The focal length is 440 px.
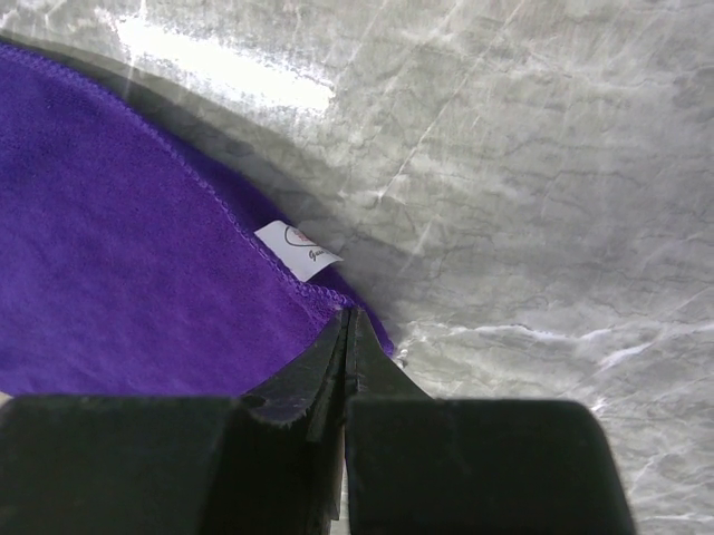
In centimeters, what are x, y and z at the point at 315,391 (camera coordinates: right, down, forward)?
(-0.9, 2.3, 8.1)

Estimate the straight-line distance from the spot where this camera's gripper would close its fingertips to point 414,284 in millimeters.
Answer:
43

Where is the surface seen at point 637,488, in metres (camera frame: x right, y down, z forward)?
(0.143, 0.118, 0.229)

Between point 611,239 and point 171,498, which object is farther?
point 611,239

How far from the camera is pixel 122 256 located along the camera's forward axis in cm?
21.0

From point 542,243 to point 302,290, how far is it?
90mm

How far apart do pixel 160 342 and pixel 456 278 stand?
170 millimetres

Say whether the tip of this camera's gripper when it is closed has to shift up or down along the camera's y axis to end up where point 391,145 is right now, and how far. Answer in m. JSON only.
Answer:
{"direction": "up", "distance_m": 0.059}

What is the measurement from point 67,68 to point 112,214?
0.063m

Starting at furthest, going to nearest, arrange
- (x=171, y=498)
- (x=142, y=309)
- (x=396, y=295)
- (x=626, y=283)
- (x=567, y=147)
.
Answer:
1. (x=142, y=309)
2. (x=396, y=295)
3. (x=626, y=283)
4. (x=567, y=147)
5. (x=171, y=498)

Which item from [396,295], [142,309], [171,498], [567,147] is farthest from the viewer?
[142,309]

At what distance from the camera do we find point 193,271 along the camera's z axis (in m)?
0.204

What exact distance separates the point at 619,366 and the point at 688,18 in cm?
12.9

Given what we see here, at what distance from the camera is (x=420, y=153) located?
0.486 feet

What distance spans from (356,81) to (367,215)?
0.160 feet

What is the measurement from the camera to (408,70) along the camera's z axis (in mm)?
133

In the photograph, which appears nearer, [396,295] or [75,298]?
[396,295]

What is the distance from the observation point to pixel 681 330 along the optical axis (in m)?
0.164

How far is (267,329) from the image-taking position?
0.700ft

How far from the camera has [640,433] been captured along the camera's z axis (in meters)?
0.203

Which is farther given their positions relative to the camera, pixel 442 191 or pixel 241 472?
pixel 442 191

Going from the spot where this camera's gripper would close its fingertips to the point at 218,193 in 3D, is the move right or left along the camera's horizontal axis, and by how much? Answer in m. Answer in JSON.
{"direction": "left", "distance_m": 0.050}

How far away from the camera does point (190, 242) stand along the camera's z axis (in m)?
0.194

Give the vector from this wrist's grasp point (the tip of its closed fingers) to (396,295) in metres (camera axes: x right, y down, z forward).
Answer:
(0.018, -0.005, 0.039)

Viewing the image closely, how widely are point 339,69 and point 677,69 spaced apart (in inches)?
3.74

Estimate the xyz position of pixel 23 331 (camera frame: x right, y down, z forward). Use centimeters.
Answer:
(-21.2, 4.1, 27.0)

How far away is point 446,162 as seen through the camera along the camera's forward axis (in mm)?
148
